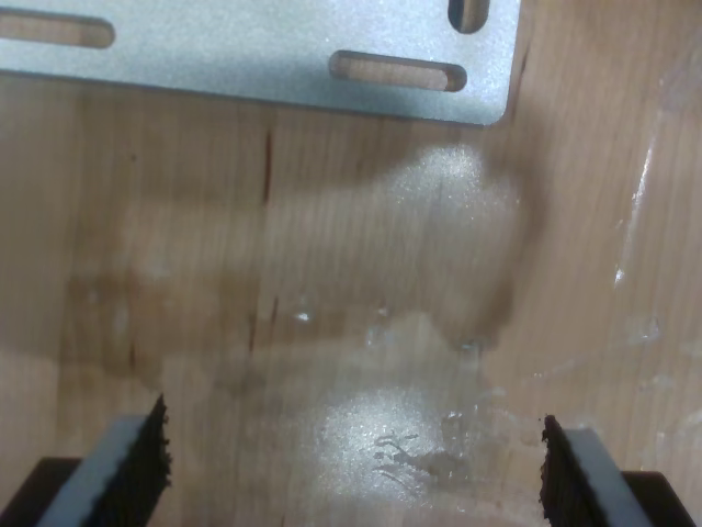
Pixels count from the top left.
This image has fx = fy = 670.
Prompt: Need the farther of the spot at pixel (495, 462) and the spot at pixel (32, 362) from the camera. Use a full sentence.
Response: Of the spot at pixel (495, 462) and the spot at pixel (32, 362), the one sitting further away is the spot at pixel (495, 462).

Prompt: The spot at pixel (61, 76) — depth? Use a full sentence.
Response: The z-distance from the camera to the spot at pixel (61, 76) is 140 mm.

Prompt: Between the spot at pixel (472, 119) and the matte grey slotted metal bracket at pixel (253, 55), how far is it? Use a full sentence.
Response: The segment joining the matte grey slotted metal bracket at pixel (253, 55) and the spot at pixel (472, 119) has a length of 52 mm.

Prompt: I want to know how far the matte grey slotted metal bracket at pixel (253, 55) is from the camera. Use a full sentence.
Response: The depth at the matte grey slotted metal bracket at pixel (253, 55) is 146 mm.

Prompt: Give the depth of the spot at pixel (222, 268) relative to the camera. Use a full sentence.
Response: Looking through the camera, the spot at pixel (222, 268) is about 156 mm away.

